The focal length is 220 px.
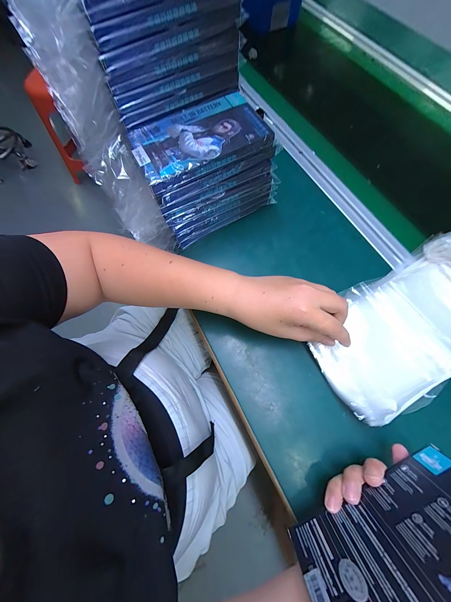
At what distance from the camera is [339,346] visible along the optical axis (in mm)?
280

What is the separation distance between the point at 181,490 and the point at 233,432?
0.149 meters

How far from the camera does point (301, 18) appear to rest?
567mm

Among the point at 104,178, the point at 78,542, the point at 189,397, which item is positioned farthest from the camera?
the point at 189,397

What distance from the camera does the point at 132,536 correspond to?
0.147 metres

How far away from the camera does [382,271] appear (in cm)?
32.8

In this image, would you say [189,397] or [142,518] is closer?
[142,518]

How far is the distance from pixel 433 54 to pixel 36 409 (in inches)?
35.44

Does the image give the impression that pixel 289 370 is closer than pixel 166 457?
No

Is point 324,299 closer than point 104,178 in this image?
Yes

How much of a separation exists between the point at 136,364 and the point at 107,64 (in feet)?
1.143

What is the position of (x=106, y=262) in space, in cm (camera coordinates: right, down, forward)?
(-13.1, -4.2, 24.3)

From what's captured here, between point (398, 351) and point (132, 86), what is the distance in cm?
44.1

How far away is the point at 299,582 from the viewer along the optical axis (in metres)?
0.204

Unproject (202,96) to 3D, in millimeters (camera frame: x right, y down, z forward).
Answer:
(-30, -268, 290)

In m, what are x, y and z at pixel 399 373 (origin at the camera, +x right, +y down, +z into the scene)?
(0.206, 0.086, 0.262)

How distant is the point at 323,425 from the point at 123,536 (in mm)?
222

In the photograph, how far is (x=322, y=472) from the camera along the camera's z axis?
0.249 m

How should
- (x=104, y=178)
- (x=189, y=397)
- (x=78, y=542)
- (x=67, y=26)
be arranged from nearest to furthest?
(x=78, y=542) → (x=67, y=26) → (x=104, y=178) → (x=189, y=397)

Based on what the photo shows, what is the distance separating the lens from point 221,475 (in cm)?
34.8

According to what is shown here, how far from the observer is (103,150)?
0.276m

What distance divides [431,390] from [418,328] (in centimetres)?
7.5

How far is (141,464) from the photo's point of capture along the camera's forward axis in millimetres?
172
